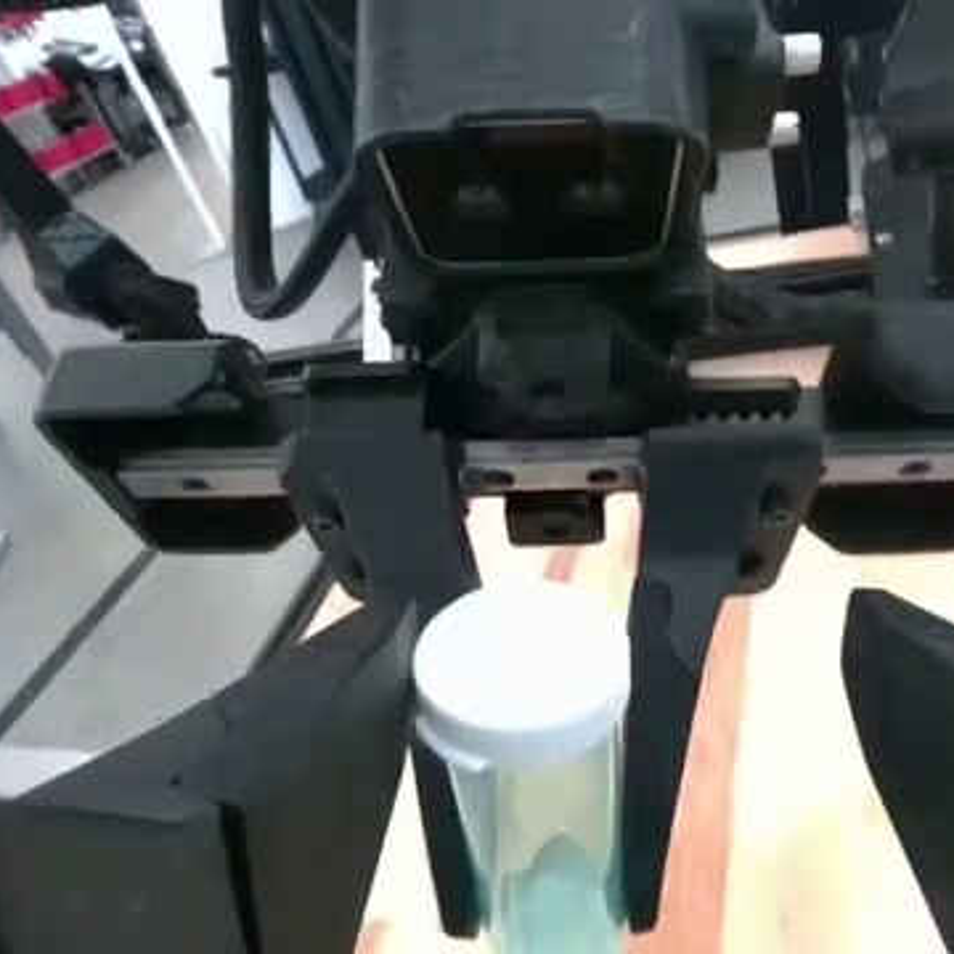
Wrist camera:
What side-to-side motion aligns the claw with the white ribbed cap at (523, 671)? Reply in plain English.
Close to 14 millimetres to the left.
